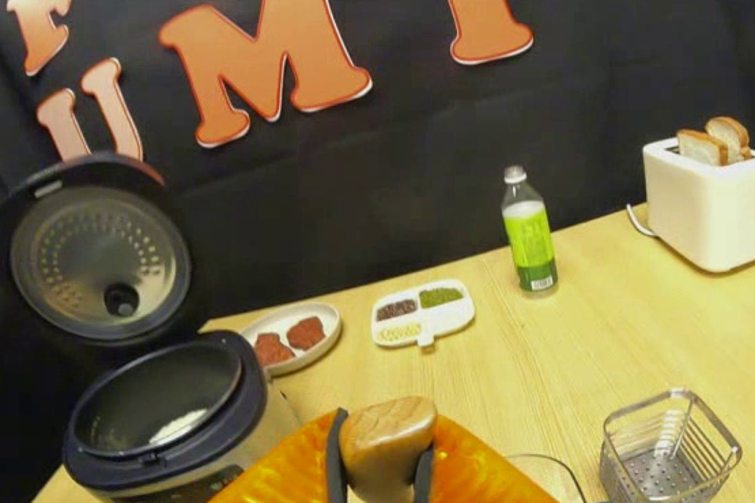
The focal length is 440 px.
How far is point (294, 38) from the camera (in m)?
0.764
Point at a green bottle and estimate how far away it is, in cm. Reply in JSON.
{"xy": [528, 233], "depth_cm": 59.2}
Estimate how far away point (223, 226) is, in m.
0.917
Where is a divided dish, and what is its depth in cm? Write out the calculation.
Position in the image: (423, 313)
Opposite edges: (371, 331), (473, 300)
Apparent span = √((473 − 371)² + (331 − 300)²) = 107 px
True span ≈ 17.3 cm
Distance = focal length × true span ÷ apparent span = 440 × 17.3 ÷ 107 = 71.1 cm
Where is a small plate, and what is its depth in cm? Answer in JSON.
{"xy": [293, 337], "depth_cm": 72.7}
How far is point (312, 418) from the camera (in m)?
0.509
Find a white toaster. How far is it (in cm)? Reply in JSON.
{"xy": [709, 197], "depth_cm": 43.7}
